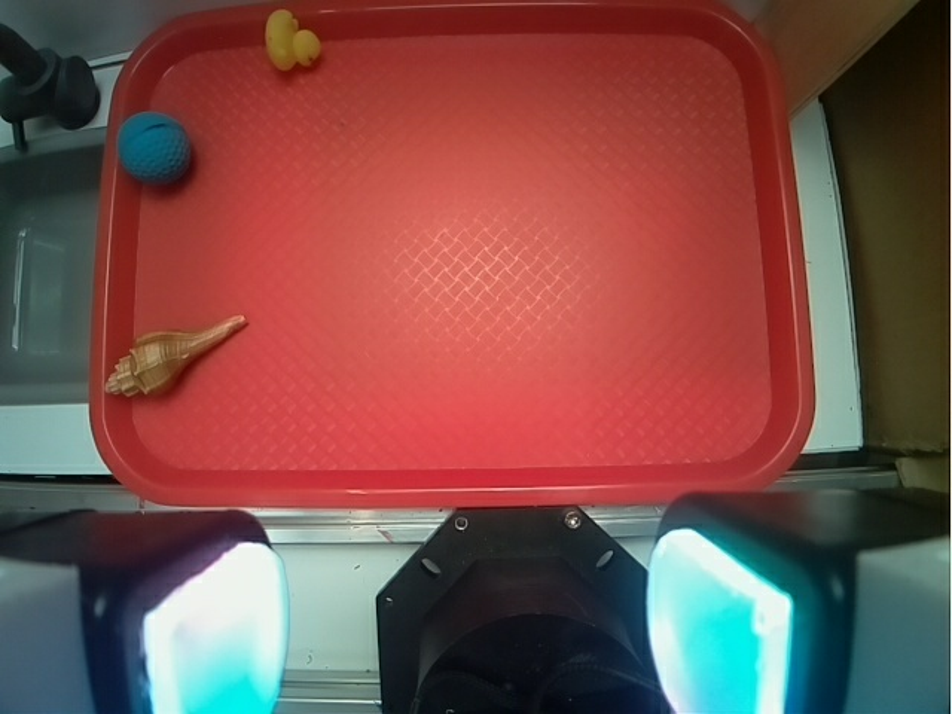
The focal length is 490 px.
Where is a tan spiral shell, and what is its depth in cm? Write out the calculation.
Position in the image: (168, 359)
Opposite edges: (157, 332), (185, 367)
Size in the image = sqrt((185 - 157)^2 + (367 - 332)^2) = 45 px
True size ≈ 2.4 cm
Depth = focal length * true size / size in the image = 490 * 2.4 / 45 = 26.1 cm
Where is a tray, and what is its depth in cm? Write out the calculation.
Position in the image: (476, 268)
Opposite edges: (97, 254), (801, 254)
Size in the image = 801 - 97 = 704 px
True size ≈ 41.5 cm
Depth = focal length * true size / size in the image = 490 * 41.5 / 704 = 28.9 cm
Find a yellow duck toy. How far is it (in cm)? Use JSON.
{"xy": [290, 39], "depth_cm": 27.8}
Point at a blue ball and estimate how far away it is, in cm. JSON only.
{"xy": [156, 146], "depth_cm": 27.0}
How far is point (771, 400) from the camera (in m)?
0.276
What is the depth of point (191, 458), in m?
0.282
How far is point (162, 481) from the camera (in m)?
0.273
